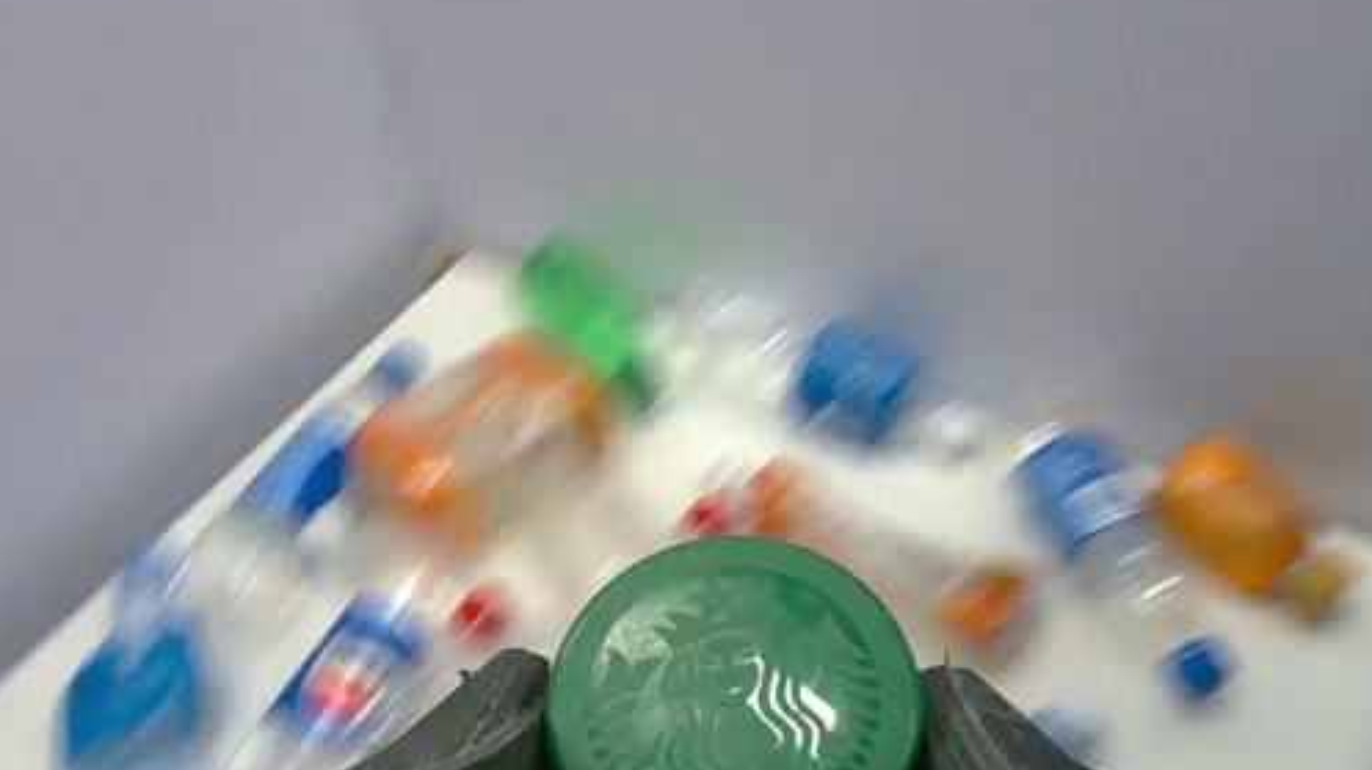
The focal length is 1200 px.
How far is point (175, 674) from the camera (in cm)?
65.8
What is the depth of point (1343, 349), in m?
0.64
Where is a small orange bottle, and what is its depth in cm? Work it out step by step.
Pixel: (1240, 520)
Edge pixels: (1179, 457), (1323, 617)
Span in the image = √((1323 - 1179)² + (617 - 457)²) = 215 px
True span ≈ 11.9 cm
Depth = focal length · true span / span in the image = 1200 · 11.9 / 215 = 66.4 cm
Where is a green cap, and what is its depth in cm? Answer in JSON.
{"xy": [735, 699], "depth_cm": 12.2}
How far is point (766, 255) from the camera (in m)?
0.80
